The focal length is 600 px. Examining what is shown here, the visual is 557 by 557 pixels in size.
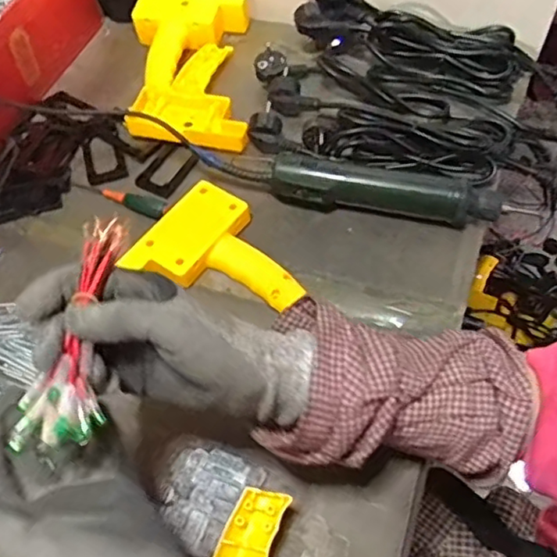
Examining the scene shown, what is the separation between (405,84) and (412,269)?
0.230m

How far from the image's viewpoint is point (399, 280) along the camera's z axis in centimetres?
53.7

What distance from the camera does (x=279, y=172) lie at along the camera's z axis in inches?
22.55

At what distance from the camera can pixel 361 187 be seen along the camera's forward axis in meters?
0.557

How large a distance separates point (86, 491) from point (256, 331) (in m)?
0.133

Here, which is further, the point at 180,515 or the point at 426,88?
the point at 426,88

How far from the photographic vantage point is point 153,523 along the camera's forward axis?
0.338m

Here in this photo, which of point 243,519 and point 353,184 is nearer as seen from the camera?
point 243,519

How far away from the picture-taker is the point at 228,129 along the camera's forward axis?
2.032 ft

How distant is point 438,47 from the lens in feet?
2.136

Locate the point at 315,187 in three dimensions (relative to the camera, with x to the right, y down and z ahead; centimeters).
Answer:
(3.5, -8.6, 56.4)

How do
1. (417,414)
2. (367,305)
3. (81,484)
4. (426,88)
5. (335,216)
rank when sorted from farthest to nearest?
(426,88), (335,216), (367,305), (417,414), (81,484)

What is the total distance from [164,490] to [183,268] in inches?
7.34

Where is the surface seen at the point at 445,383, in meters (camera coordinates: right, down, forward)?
(0.108, 0.068, 0.389)

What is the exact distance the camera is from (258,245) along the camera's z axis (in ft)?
1.860

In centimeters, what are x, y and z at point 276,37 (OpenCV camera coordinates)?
(-0.3, -29.2, 72.7)

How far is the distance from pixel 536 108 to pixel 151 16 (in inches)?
17.83

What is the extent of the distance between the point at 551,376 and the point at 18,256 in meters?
0.467

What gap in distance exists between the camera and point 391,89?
25.59 inches

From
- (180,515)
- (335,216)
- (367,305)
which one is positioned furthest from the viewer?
(335,216)

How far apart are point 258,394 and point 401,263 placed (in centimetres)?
24.8

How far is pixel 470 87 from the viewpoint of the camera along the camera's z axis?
646 mm
